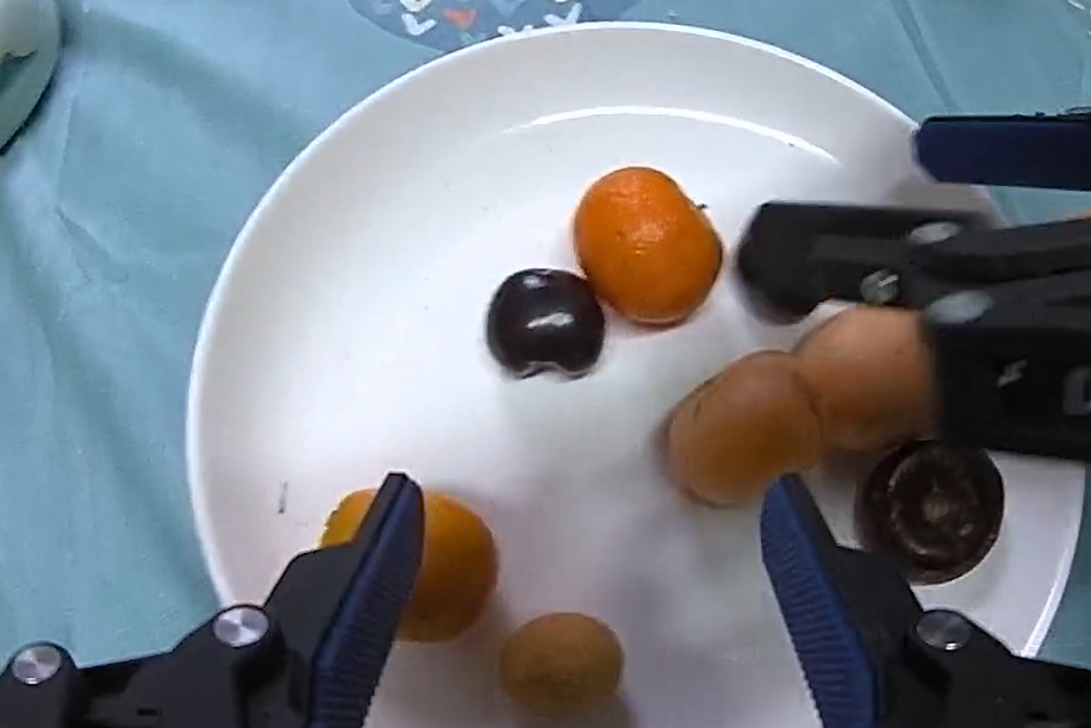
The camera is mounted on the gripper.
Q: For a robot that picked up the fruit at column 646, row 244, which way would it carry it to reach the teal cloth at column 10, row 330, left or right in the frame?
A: left
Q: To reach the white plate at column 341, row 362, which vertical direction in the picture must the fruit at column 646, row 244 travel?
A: down
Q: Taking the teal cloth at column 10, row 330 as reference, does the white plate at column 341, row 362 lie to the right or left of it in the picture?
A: right
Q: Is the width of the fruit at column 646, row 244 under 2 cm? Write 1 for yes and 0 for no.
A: 0
